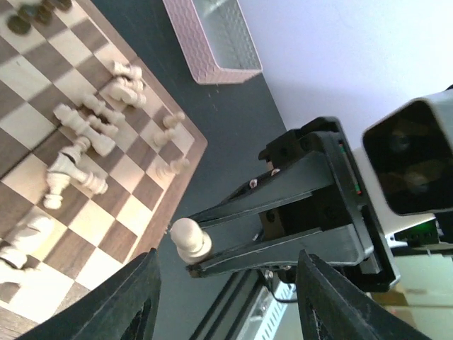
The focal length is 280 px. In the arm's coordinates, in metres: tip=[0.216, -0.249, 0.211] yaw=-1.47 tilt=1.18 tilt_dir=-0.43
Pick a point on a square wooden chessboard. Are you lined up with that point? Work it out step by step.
Square wooden chessboard: pixel (55, 64)
Where the gripper would land if lowered vertically: (35, 288)
Error right in the picture ≈ -0.040 m (measured parallel to the ground, though from here the point appears right of the landing spot)
Error up in the picture ≈ 0.186 m
Picture right, in the arm's axes = (cos(yaw), sin(yaw)) = (cos(-1.47), sin(-1.47)) = (0.101, -0.995)
Picture up, in the arm's axes = (-sin(yaw), cos(yaw)) = (0.995, 0.101)
Move = error right · picture right + error up · picture up = -0.040 · (0.101, -0.995) + 0.186 · (0.995, 0.101) = (0.181, 0.059) m
Target = tip + move = (0.216, -0.249) + (0.181, 0.059) = (0.397, -0.190) m
Length of the move = √(0.181² + 0.059²) = 0.190 m
Lined up (within 0.02 m)? 0.190 ≥ 0.02, so no
